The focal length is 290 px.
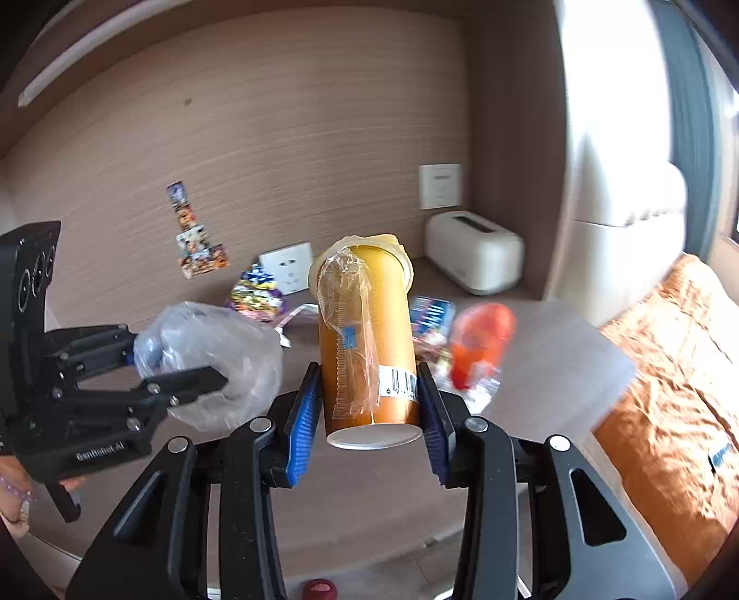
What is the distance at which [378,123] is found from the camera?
0.39m

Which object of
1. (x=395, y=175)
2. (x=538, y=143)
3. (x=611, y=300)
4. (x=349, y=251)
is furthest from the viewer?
(x=611, y=300)

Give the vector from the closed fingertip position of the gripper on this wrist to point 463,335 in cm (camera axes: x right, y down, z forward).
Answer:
(7.9, -0.9, 9.9)

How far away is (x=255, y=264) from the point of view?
43.6 cm

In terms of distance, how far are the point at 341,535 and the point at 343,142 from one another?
0.49 metres

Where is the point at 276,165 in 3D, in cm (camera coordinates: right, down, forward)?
(-13.7, -20.7, 37.4)

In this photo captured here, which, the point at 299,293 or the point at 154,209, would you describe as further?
the point at 299,293

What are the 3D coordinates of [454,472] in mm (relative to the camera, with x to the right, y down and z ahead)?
(23, 45, 64)

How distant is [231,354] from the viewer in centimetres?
14.1

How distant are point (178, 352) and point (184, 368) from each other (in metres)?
0.01

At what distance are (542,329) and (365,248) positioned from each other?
0.34 m

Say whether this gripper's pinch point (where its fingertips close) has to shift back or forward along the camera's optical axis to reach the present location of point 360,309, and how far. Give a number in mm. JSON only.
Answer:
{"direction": "back", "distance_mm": 21}

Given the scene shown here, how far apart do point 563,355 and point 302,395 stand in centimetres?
35.8

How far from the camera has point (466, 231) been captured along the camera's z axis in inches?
16.64

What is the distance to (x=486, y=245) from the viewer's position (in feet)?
1.26

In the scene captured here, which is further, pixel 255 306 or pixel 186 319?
pixel 255 306

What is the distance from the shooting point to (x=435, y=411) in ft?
0.28

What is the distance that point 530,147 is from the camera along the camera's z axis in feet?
1.08

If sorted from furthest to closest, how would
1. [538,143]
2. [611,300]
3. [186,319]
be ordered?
[611,300] → [538,143] → [186,319]

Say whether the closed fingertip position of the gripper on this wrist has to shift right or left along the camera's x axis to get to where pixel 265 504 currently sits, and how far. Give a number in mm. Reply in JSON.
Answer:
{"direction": "left", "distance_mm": 25}

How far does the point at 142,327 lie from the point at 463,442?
571mm

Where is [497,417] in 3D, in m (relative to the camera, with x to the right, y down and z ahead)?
(0.134, 0.119, 0.257)

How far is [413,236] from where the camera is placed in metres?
0.52

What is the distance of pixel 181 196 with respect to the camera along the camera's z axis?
0.34 m

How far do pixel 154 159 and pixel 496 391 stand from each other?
55.7 centimetres

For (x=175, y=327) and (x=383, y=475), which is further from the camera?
(x=383, y=475)

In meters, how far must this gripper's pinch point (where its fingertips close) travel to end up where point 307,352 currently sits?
0.25
